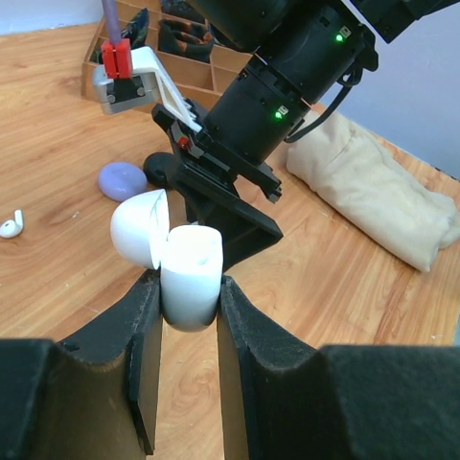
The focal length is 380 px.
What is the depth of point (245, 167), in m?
0.27
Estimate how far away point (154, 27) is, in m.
0.63
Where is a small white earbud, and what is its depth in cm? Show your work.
Pixel: (11, 227)
Edge pixels: (3, 237), (22, 217)
Size in the image = sqrt((22 - 3)**2 + (237 - 217)**2) = 28 px
True size ~ 2.4 cm
Distance from the camera = focal length * true size / size in the image = 380 * 2.4 / 28 = 32.6 cm
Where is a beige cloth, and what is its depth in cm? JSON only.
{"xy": [344, 165], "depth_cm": 46.0}
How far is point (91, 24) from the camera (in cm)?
66.6
